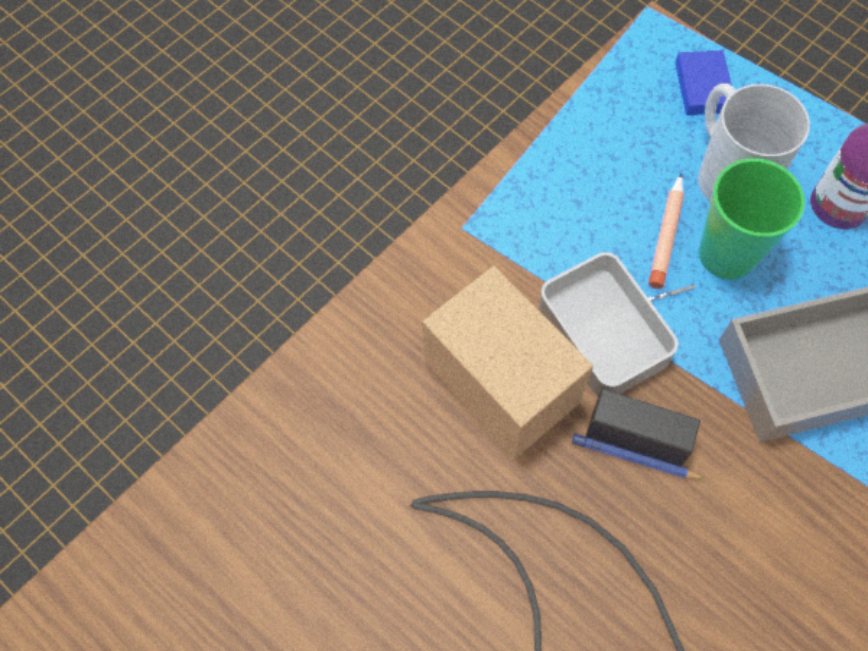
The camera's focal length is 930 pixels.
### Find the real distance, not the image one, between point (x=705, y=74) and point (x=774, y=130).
0.107 meters

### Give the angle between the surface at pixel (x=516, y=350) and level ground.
0°

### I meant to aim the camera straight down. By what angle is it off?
24°

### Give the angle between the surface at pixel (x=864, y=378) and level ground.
0°

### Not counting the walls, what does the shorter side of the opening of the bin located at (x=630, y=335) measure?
0.073 meters

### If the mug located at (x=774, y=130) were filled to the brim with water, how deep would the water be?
0.095 meters

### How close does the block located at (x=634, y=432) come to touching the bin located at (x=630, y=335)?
0.008 meters

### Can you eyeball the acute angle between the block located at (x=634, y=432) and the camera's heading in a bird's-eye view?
67°

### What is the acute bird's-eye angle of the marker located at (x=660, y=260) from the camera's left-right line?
73°

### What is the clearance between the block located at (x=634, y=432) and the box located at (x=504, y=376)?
0.012 meters

